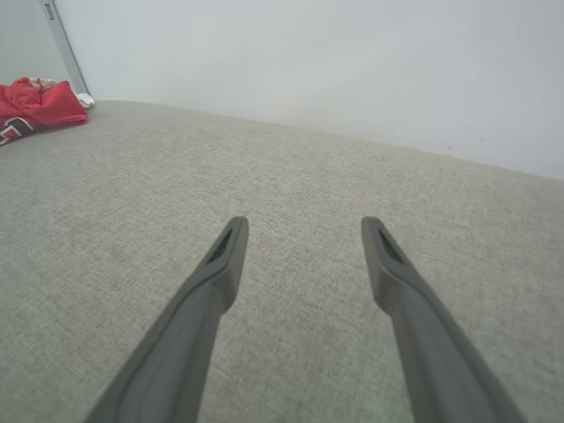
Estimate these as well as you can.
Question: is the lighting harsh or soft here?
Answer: soft and even

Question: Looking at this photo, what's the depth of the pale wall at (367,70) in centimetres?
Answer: 41.9 centimeters

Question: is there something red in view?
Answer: yes, off to the left

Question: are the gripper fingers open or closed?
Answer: open

